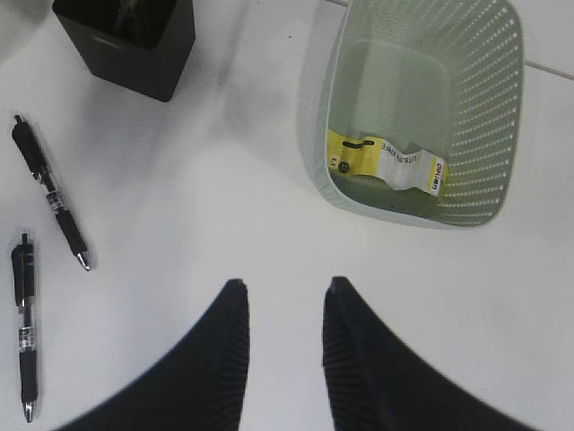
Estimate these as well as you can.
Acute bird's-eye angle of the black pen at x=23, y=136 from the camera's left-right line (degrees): 61
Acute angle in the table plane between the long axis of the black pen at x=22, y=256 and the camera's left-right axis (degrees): 82
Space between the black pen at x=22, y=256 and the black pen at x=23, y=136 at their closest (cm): 2.5
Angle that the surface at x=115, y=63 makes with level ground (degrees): 90
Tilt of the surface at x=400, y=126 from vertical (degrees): 87
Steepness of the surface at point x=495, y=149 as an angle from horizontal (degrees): 88
